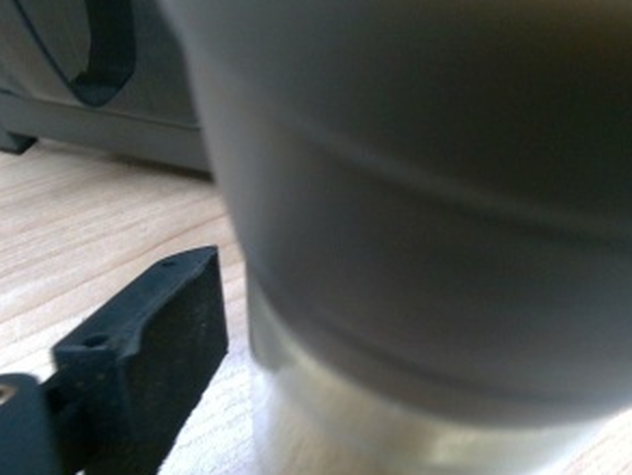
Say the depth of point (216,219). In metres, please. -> It's about 0.206 metres away.
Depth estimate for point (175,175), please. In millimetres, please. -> Looks like 226 millimetres.
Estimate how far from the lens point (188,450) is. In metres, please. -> Roughly 0.133 metres from the viewpoint.
